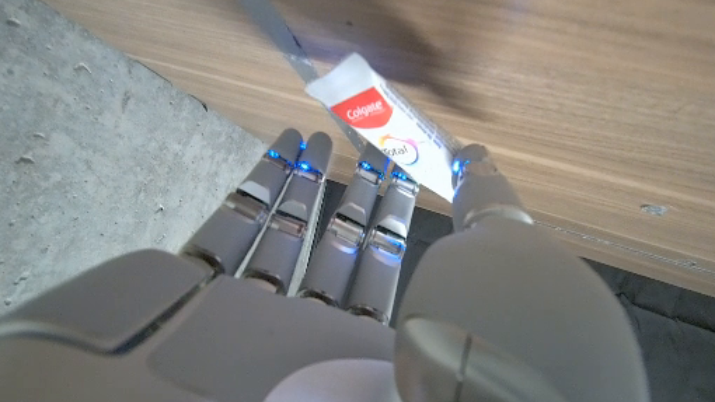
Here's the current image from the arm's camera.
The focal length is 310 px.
Range to the surface at (117, 14)? I need it in centimetres. Tell me briefly. -> Looks like 23.7 centimeters.
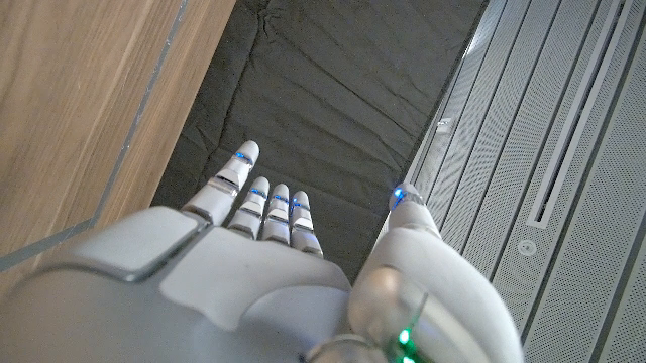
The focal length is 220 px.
Range to the surface at (65, 152)? I need it in centimetres. Tell me briefly. -> Looks like 22.7 centimeters.
